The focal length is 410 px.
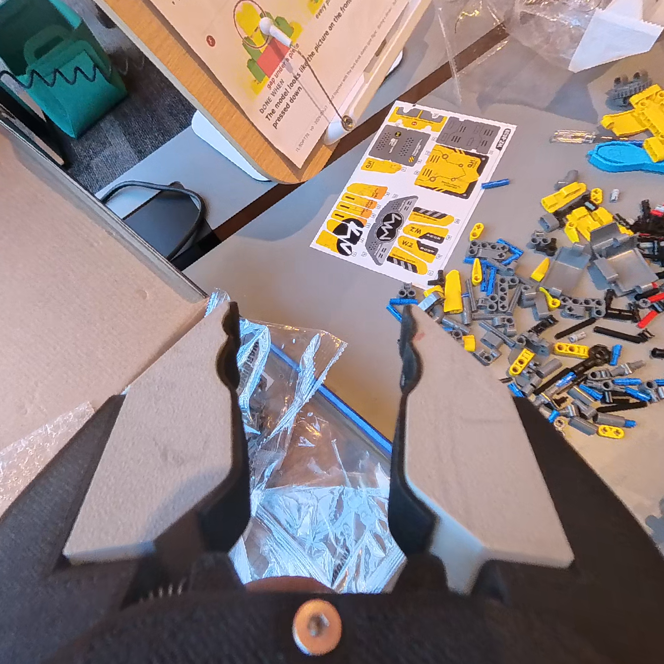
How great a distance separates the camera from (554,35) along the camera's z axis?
0.352 m

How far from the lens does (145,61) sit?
167.2 centimetres

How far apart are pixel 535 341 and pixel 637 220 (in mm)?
136

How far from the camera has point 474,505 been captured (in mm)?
68

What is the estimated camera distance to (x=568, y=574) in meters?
0.059

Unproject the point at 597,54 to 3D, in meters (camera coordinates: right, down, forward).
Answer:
(0.214, -0.223, 0.343)

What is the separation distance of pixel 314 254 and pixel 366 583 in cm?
28.0

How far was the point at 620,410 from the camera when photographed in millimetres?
298

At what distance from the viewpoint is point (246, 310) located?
0.396 meters

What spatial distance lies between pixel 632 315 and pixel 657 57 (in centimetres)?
26.6

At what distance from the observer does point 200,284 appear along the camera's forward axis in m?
0.417

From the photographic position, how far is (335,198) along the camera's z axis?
16.49 inches

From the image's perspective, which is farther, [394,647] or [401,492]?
[401,492]

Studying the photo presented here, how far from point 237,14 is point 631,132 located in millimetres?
340

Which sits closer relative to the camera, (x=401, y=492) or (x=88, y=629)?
(x=88, y=629)

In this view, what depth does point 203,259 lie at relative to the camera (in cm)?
42.7

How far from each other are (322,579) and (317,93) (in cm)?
36.2

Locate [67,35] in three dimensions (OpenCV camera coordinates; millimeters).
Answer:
(-916, -1019, 1409)

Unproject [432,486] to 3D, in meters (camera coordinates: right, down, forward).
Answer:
(0.017, 0.027, 0.071)

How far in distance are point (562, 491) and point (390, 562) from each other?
197 millimetres
